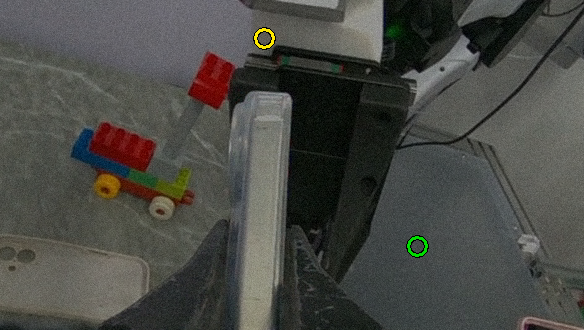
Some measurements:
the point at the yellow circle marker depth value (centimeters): 23.9
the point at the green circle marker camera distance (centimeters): 78.2
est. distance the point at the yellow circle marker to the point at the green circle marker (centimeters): 60.3
